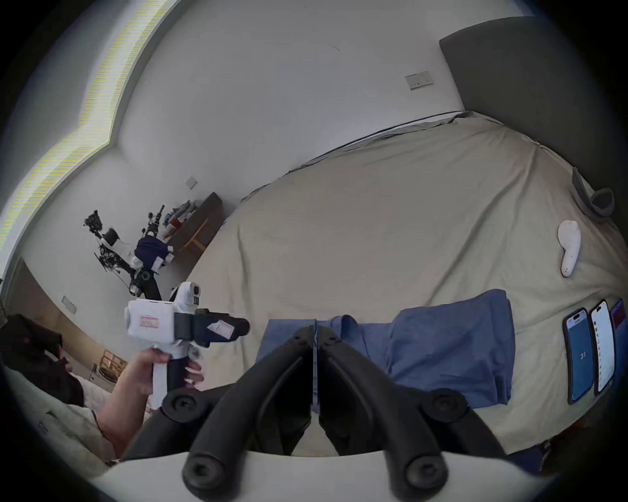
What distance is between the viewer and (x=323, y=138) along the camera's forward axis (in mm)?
1179

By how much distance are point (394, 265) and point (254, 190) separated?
62.35 inches

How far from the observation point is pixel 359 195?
61.1 cm

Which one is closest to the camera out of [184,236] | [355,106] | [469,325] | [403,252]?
[469,325]

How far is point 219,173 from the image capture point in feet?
5.020

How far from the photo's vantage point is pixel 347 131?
110.7 centimetres

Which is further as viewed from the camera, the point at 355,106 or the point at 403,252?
the point at 355,106

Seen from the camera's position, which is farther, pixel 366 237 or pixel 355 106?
pixel 355 106

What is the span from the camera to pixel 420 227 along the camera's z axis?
0.382 m

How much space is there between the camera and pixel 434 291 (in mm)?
277

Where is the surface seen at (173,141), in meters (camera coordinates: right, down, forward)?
(-1.375, -1.080, 1.273)

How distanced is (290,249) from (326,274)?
20.1 centimetres

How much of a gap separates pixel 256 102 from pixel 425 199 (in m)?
1.309

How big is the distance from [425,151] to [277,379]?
82.6 cm

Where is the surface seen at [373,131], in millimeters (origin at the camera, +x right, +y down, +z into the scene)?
(408, -826, 1064)

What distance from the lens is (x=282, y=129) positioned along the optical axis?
1164 millimetres

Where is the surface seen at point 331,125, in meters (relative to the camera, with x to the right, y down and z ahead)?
(0.119, -0.872, 1.090)

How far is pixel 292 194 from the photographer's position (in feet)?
3.174

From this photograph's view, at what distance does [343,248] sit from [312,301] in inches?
6.27

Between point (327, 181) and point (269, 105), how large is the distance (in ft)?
2.687

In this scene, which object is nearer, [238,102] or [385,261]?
[385,261]

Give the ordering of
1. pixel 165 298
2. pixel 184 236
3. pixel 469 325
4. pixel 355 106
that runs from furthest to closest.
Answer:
pixel 165 298 → pixel 184 236 → pixel 355 106 → pixel 469 325

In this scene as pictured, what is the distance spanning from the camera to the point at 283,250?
2.072ft
